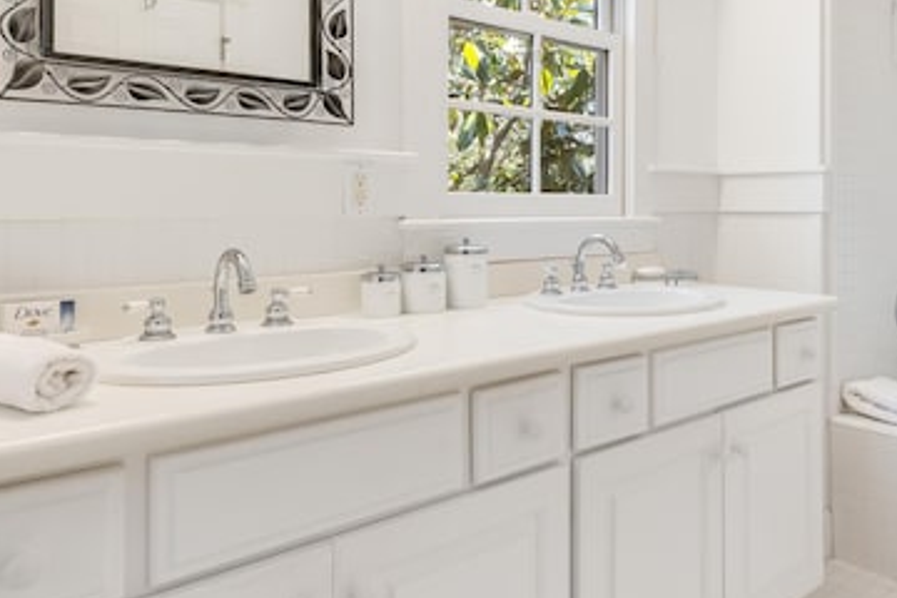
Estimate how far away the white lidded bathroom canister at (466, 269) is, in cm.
169.5
